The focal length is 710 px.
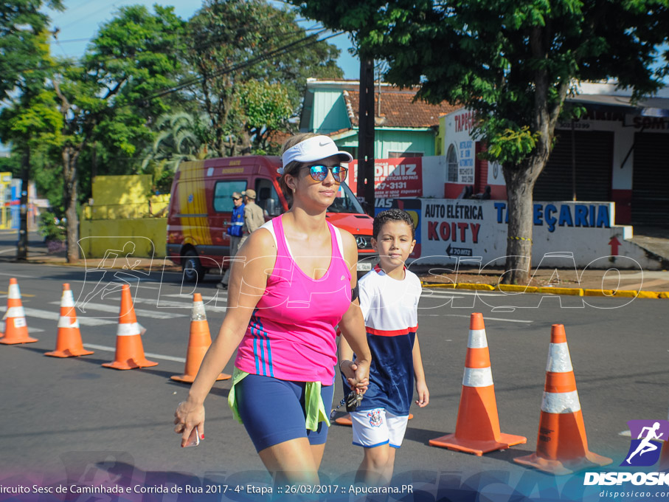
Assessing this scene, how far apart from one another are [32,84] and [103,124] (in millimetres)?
2933

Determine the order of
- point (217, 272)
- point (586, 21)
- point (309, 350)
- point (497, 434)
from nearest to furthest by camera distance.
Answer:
1. point (309, 350)
2. point (497, 434)
3. point (586, 21)
4. point (217, 272)

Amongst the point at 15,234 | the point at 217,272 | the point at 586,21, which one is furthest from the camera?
the point at 15,234

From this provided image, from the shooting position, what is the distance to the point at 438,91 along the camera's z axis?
14.2 meters

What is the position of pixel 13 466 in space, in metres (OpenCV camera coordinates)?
(-2.16, 1.45, 4.83)

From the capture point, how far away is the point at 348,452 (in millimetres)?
4944

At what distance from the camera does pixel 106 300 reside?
1457 cm

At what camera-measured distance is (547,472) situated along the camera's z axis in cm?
425

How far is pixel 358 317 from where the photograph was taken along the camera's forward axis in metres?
3.29

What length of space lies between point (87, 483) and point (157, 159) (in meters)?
34.9

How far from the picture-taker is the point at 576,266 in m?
17.3

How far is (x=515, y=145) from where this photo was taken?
45.4 ft

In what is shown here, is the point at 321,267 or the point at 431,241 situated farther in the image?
the point at 431,241

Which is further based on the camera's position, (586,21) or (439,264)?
(439,264)

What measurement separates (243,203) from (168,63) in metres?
15.4

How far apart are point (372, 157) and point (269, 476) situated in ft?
51.5

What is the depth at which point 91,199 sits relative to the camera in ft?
114

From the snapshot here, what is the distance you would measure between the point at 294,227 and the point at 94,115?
2793cm

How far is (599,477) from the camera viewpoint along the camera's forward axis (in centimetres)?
404

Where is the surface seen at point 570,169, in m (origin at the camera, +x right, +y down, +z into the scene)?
(7.03, -2.43, 21.06)

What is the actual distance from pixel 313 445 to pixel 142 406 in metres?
3.71

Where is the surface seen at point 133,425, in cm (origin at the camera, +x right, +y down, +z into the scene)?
(-160, 139, 570)

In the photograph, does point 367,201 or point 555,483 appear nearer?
point 555,483
